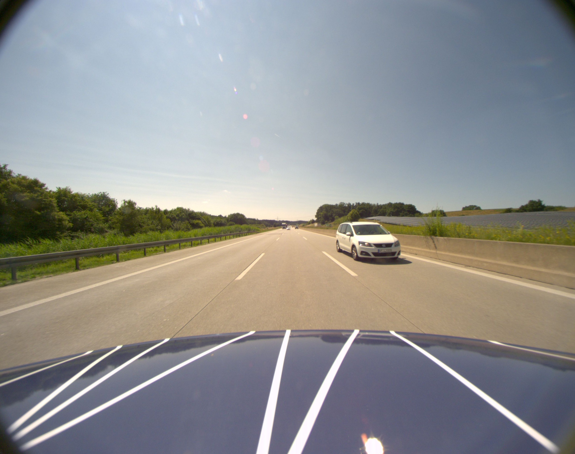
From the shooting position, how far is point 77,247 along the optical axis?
12.1 metres

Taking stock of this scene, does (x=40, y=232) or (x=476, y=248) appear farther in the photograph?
(x=40, y=232)

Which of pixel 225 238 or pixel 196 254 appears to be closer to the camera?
pixel 196 254

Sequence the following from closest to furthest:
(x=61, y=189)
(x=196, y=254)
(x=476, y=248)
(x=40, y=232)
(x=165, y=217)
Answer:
1. (x=476, y=248)
2. (x=196, y=254)
3. (x=40, y=232)
4. (x=61, y=189)
5. (x=165, y=217)

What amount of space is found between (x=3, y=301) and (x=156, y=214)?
1811 inches

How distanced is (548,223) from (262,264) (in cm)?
1104

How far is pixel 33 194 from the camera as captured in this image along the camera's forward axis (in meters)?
23.8

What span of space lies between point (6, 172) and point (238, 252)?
3618 cm

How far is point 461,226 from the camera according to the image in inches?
379

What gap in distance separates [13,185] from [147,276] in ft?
106

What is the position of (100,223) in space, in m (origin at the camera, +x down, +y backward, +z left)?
(-1.02, -34.95, 32.63)

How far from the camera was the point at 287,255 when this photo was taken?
11780mm

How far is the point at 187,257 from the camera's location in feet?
38.6

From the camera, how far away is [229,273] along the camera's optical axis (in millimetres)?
7482

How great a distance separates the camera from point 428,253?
897 cm

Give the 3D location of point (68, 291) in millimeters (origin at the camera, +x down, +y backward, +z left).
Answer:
(1782, -5769, 6292)

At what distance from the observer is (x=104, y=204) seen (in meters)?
40.9

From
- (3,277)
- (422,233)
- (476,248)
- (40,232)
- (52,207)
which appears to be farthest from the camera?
(52,207)

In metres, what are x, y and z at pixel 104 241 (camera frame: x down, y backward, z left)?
(0.87, -14.12, 12.86)

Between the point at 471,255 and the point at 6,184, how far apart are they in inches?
1702

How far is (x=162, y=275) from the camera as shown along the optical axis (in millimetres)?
7430

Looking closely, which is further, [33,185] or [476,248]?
[33,185]

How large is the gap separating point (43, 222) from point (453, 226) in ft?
131
